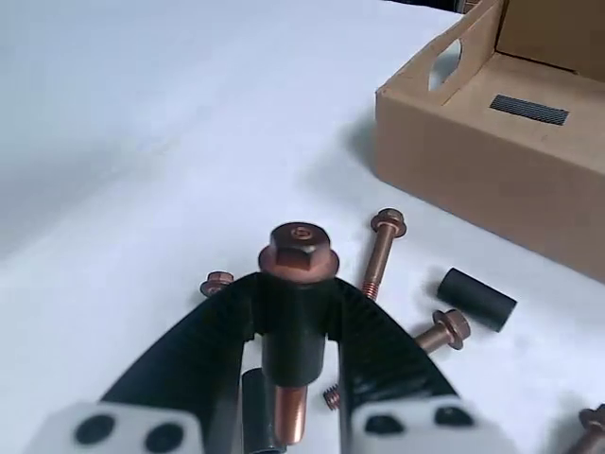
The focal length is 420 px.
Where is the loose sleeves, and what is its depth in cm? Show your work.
Location: (476, 298)
Opposite edges: (467, 314), (483, 284)
Size in pixels = √((483 − 467)² + (314 − 284)²) = 34 px
True size ≈ 1.6 cm
Depth = focal length × true size / size in pixels = 420 × 1.6 / 34 = 19.8 cm
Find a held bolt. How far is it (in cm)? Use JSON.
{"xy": [298, 251], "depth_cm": 11.0}
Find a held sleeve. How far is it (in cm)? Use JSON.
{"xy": [292, 336], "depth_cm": 11.8}
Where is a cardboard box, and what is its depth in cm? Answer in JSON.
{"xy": [453, 161], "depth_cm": 22.7}
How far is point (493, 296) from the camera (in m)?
0.203
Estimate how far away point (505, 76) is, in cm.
33.6
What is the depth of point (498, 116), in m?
0.307
